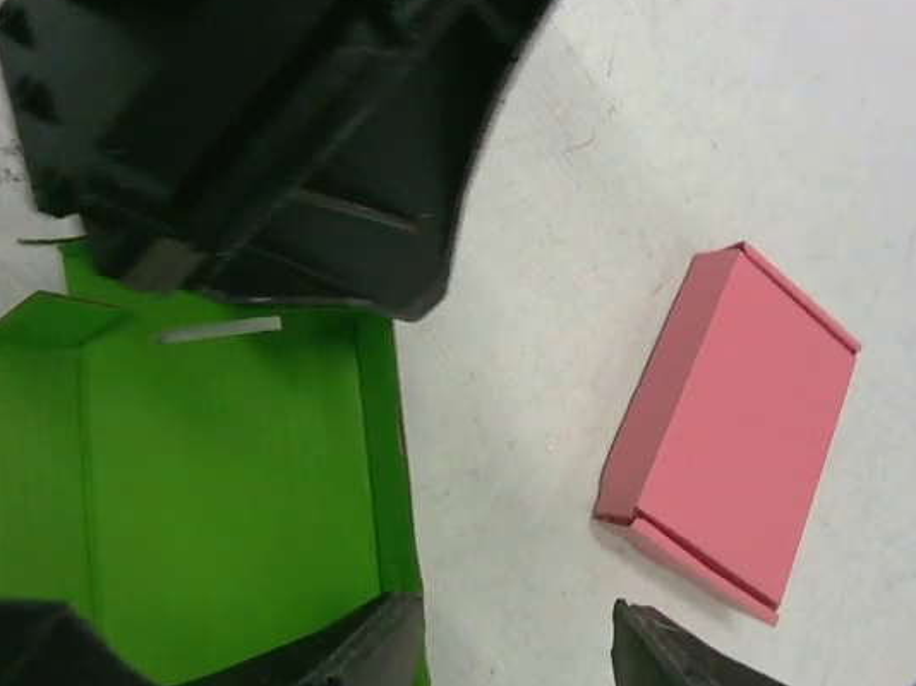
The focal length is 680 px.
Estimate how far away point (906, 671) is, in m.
0.342
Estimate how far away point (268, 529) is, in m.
0.193
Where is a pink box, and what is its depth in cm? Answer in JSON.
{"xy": [717, 455], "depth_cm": 24.3}
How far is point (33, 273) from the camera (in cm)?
17.3
